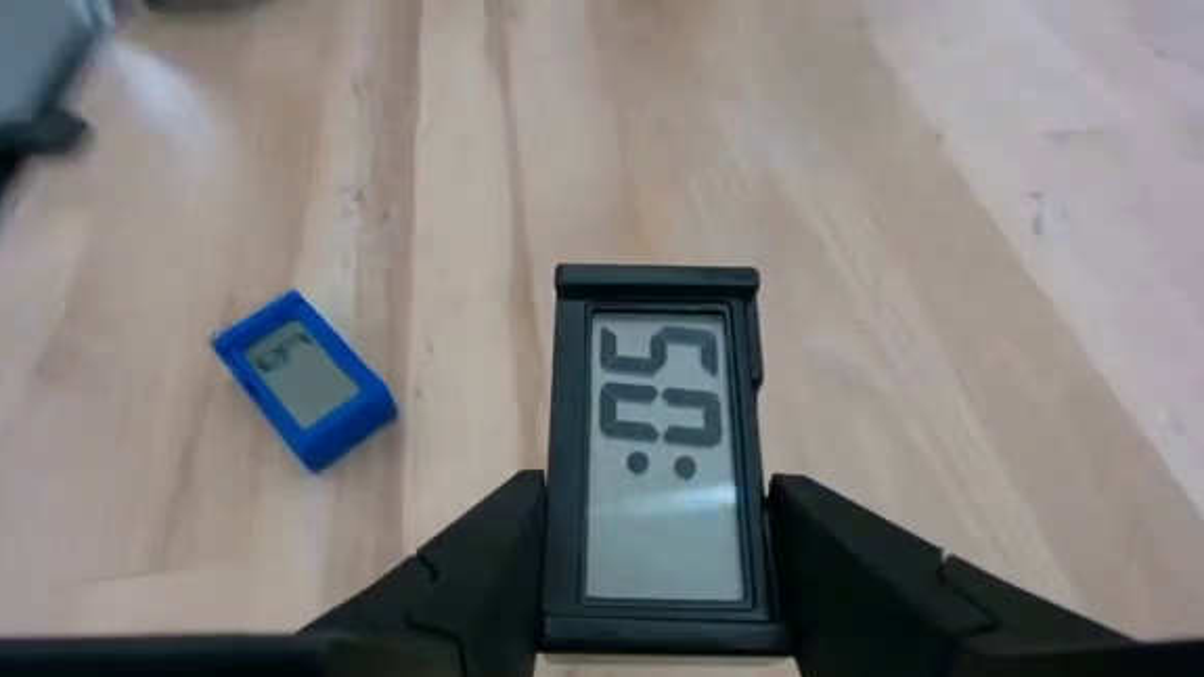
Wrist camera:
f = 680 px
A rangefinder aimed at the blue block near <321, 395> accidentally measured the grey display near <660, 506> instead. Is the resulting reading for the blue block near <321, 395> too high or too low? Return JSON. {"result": "too low"}
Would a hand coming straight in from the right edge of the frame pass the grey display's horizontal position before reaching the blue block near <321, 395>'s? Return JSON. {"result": "yes"}
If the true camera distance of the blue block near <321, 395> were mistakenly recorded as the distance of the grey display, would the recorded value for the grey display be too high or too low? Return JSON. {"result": "too high"}
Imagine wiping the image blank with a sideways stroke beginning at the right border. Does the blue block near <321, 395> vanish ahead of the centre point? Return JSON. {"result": "no"}
